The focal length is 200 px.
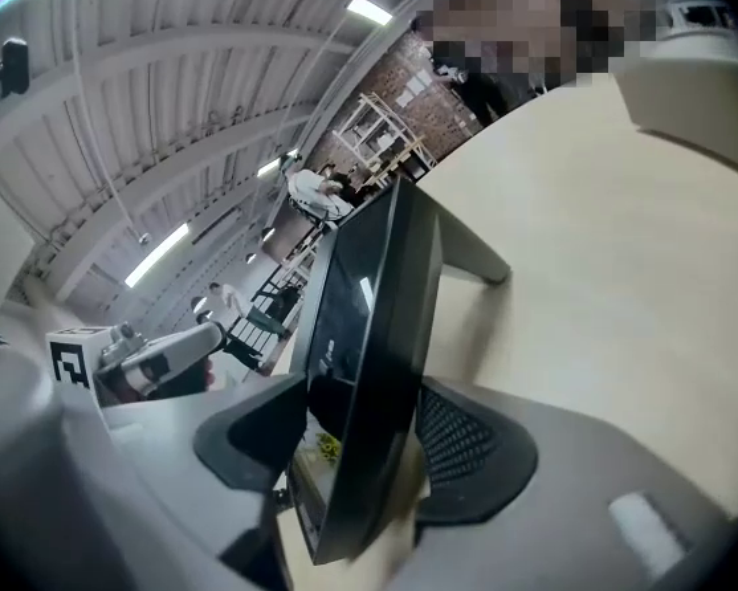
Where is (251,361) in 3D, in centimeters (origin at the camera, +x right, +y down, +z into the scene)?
(-245.7, 141.5, 373.4)

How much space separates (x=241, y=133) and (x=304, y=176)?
1940 mm

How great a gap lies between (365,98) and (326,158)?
6.691ft

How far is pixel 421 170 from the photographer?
352.8 cm

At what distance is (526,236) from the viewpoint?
150 millimetres

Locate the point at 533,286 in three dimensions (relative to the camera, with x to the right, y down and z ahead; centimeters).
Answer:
(12.4, -0.4, 12.6)

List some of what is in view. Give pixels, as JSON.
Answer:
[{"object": "grey leg", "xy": [473, 253]}]

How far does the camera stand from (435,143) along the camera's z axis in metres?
3.245

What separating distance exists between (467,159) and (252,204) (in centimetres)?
556.1

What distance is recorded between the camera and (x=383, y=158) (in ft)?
7.892

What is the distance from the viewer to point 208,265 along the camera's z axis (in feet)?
15.191

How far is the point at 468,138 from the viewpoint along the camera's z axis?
2.928 m

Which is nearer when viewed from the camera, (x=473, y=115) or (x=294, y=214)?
(x=473, y=115)

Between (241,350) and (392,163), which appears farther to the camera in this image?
(241,350)

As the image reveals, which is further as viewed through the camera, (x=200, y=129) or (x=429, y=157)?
(x=429, y=157)

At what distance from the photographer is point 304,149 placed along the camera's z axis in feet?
13.554

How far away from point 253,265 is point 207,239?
1828 millimetres

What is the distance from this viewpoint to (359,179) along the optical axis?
4.452 m
